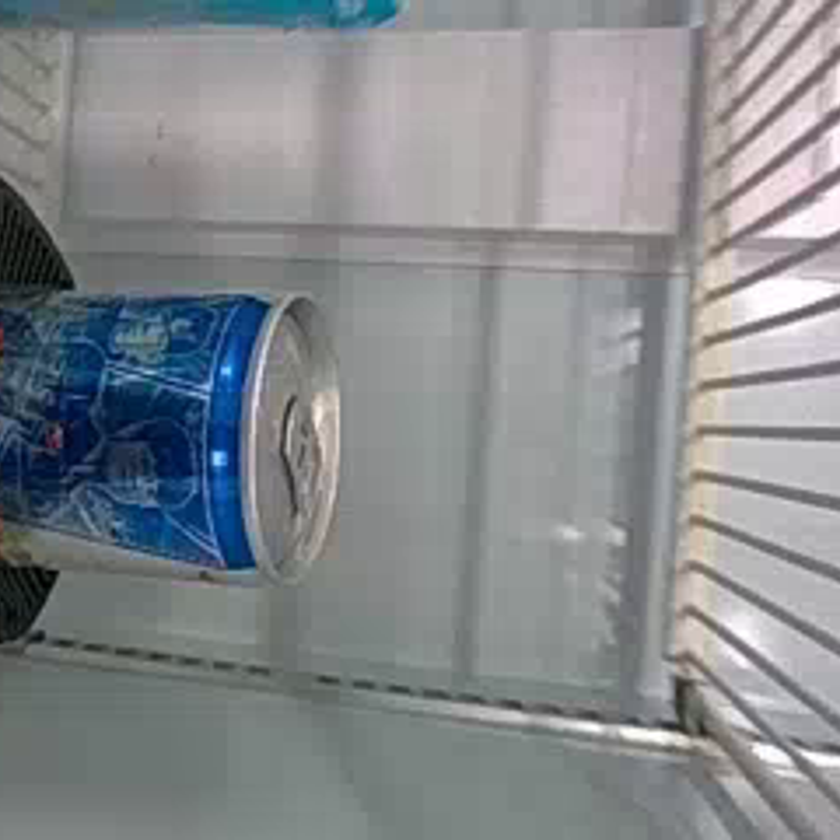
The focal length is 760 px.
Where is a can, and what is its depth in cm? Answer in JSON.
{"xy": [68, 428], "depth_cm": 12.8}
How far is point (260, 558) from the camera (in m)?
0.130
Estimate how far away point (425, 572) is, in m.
0.332
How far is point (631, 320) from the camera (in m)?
0.317
